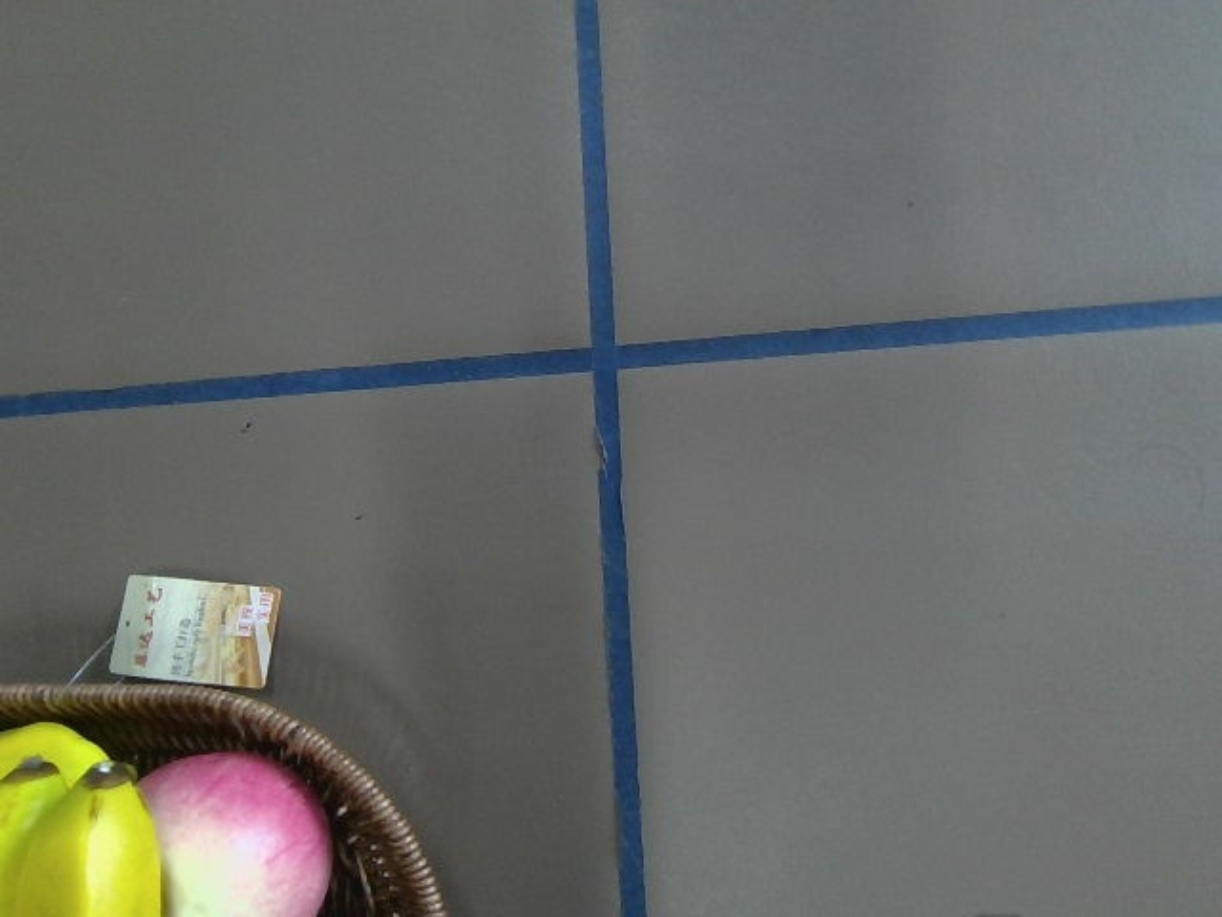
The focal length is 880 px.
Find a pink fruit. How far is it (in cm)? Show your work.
Pixel: (239, 830)
Edge pixels: (157, 834), (331, 834)
Span in the image = 331 − 157 = 174 px
True span ≈ 6.1 cm
Depth = focal length × true span / span in the image = 880 × 6.1 / 174 = 30.9 cm
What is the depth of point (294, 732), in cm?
32.9
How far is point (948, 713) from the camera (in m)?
0.342
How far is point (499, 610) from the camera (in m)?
0.367
